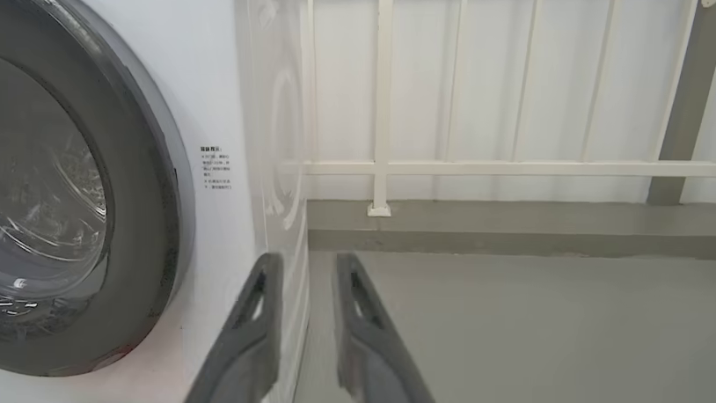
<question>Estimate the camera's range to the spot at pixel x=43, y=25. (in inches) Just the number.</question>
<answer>14.0</answer>
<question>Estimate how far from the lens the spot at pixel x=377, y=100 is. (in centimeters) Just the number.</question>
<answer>136.4</answer>
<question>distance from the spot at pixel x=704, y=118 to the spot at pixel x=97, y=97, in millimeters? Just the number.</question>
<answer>1688</answer>
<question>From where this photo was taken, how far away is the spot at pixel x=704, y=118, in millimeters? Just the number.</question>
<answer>1463</answer>
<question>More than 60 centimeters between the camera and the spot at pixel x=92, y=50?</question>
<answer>No</answer>
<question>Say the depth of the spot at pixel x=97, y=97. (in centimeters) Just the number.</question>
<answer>37.8</answer>
